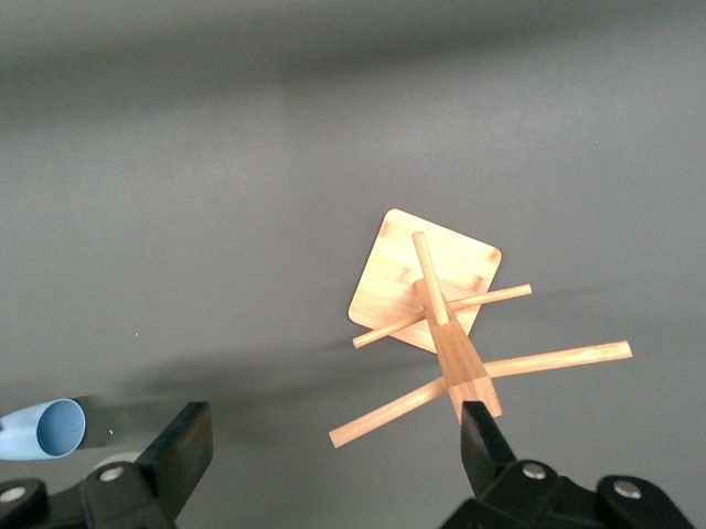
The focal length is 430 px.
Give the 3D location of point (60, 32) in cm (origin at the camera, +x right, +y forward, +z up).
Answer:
(-39.6, 56.6, 31.3)

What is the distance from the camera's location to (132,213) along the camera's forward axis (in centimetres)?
59.1

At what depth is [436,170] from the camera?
0.558 meters

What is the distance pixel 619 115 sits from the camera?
0.535 m

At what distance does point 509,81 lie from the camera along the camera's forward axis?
53.9 cm

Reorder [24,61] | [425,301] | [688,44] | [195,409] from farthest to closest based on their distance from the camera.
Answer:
[24,61], [688,44], [425,301], [195,409]

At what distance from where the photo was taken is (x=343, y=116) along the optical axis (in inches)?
21.94

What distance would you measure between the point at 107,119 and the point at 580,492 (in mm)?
667

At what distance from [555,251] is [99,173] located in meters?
0.629

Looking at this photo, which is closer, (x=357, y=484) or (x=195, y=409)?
(x=195, y=409)

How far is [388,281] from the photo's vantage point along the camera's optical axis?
0.576 metres

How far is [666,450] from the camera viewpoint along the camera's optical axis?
1.920 ft

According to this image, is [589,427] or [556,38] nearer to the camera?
[556,38]

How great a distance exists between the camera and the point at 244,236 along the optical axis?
585mm

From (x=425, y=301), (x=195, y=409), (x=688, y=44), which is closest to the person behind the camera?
(x=195, y=409)

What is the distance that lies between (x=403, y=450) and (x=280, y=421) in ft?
0.594

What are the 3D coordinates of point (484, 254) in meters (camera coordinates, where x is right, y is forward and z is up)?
(0.170, 0.563, 0.016)

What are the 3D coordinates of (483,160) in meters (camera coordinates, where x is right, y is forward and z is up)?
(0.166, 0.553, 0.138)

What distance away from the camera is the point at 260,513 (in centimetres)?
63.7

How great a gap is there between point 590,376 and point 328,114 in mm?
501

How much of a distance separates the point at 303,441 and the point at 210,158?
42.1 centimetres

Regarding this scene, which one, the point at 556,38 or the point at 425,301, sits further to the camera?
the point at 556,38

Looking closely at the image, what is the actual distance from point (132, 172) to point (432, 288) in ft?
1.530
